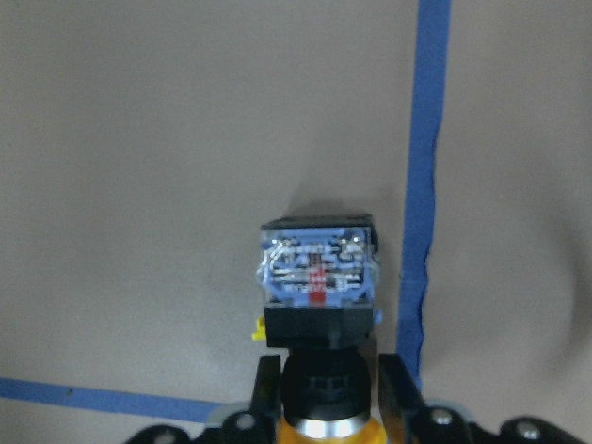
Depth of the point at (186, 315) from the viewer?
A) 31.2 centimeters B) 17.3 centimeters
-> B
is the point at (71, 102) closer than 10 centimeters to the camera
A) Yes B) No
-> B
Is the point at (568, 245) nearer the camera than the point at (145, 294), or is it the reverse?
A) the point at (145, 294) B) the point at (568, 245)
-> B
